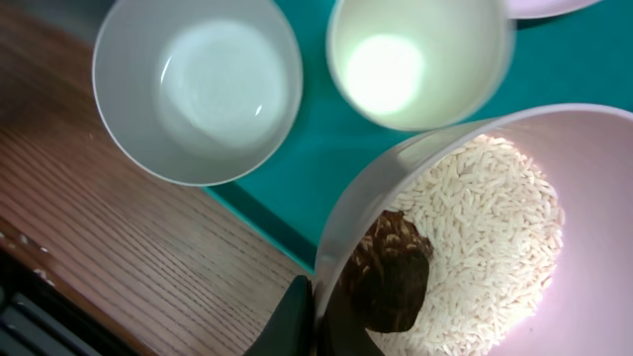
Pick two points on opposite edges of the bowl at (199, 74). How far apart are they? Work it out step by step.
Physical span ≈ 11.8 cm
Edge pixels: (95, 92), (301, 92)
Span in pixels = 301 - 95 = 206 px
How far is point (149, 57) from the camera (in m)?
0.208
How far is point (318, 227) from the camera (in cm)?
23.2
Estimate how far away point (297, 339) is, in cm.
6.0
